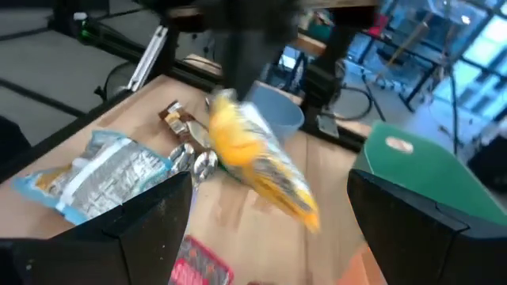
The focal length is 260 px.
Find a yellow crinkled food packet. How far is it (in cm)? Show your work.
Position in the image: (252, 154)
Opposite edges: (242, 179), (284, 150)
Apparent span = sqrt((284 - 242)^2 + (179 - 150)^2) = 51 px
Physical span ≈ 3.0 cm
Distance from the camera = focal length * physical span / apparent span = 260 * 3.0 / 51 = 15.3 cm
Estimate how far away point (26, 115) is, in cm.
147.5
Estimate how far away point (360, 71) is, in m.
4.499
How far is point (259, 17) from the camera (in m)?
0.170
